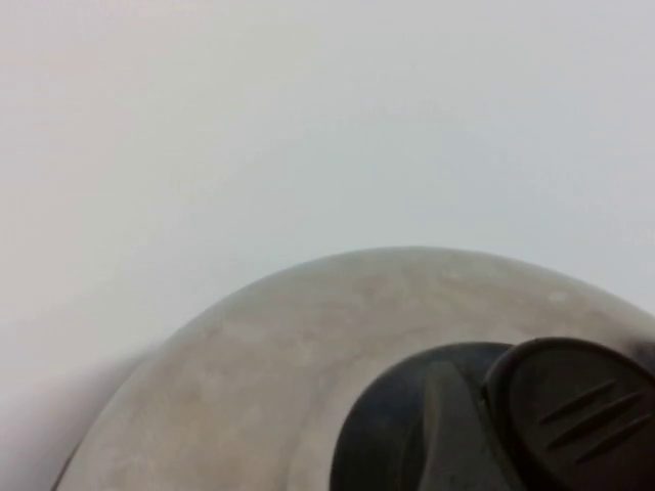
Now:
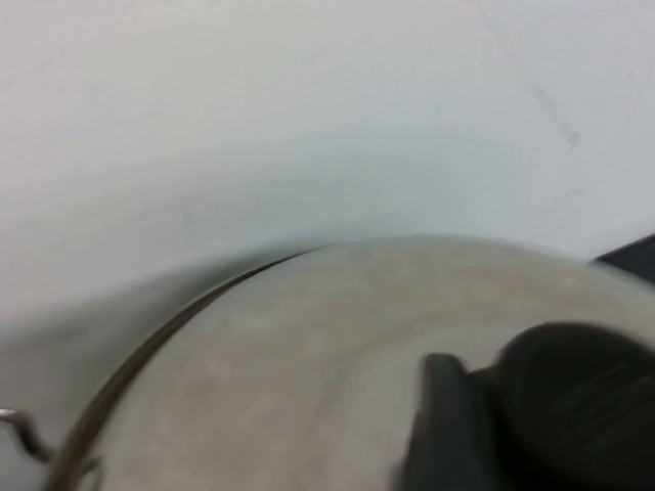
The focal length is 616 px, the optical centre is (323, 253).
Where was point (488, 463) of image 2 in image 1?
on the gripper
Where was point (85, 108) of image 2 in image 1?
out of view
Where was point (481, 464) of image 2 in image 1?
on the gripper
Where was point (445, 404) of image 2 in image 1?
on the gripper
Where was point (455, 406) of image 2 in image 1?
on the gripper
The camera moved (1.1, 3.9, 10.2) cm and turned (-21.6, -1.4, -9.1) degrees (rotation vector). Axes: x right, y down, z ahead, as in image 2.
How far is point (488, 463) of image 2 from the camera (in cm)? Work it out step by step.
Match in image 1: it moves with the camera, so can't triangulate
Depth by eye ≈ 7.8 cm
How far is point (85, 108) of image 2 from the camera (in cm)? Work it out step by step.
Match in image 1: out of view, so can't triangulate
Depth by eye ≈ 19.4 cm
